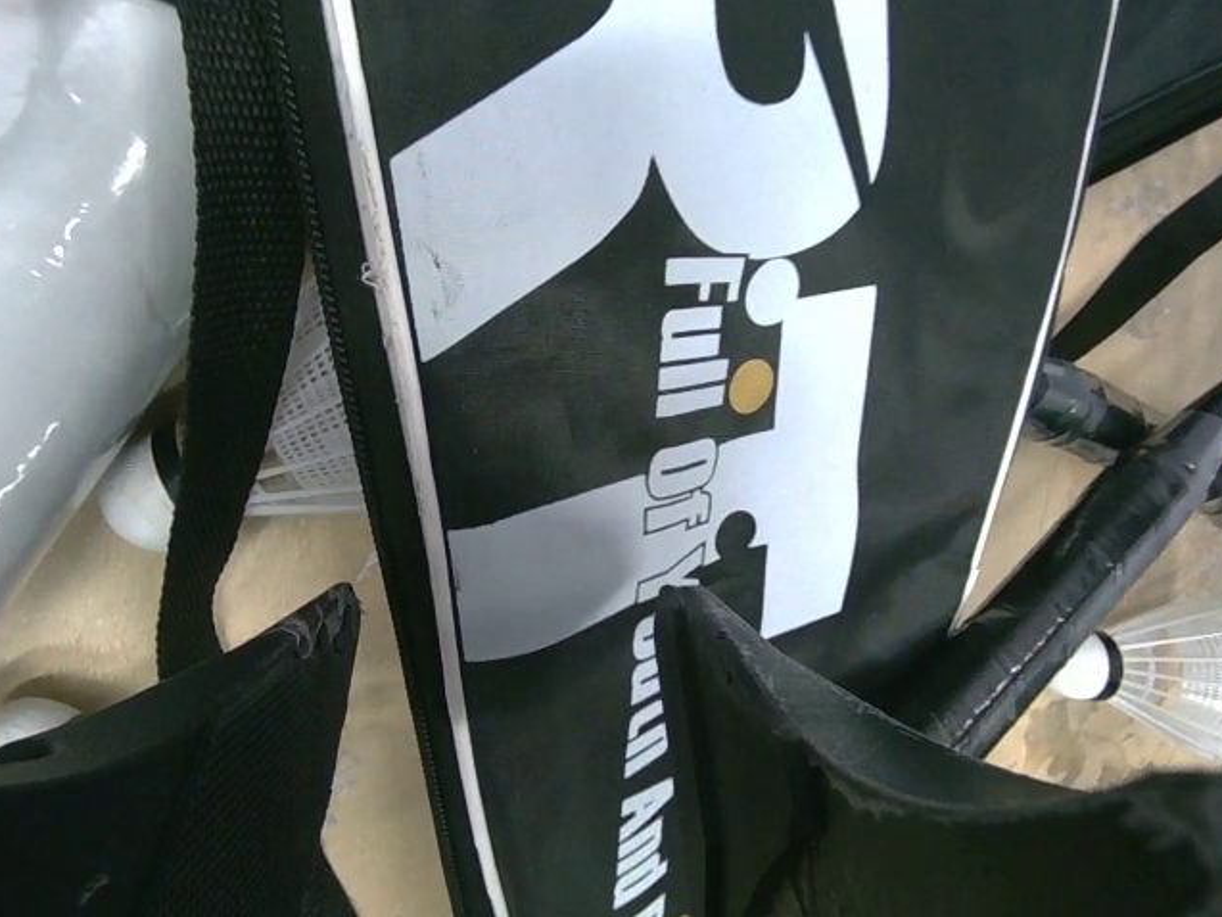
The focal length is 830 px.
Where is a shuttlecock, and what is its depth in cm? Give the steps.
Position in the image: (1186, 666)
Endpoints: (1162, 732), (1216, 601)
Size in pixels = sqrt((1216 - 1162)^2 + (732 - 601)^2) = 142 px
Physical size: about 5.4 cm
Depth = focal length * physical size / size in pixels = 830 * 5.4 / 142 = 31.6 cm
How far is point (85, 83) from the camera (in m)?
0.12
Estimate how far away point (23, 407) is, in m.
0.13
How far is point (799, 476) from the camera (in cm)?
18.4
